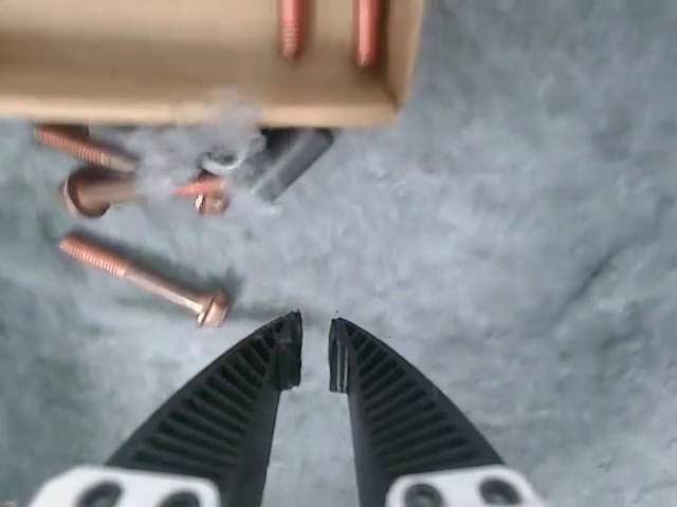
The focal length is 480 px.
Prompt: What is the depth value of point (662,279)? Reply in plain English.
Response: Roughly 20.6 cm from the viewpoint.

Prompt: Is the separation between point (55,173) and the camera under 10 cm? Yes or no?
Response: no

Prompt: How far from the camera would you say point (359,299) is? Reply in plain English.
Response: Somewhere near 21.5 cm.

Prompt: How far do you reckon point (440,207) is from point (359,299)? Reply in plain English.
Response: Roughly 5.5 cm in a straight line.

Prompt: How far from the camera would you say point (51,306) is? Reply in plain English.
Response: Close to 22.0 cm.

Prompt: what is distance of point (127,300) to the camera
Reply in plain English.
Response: 21.8 cm.

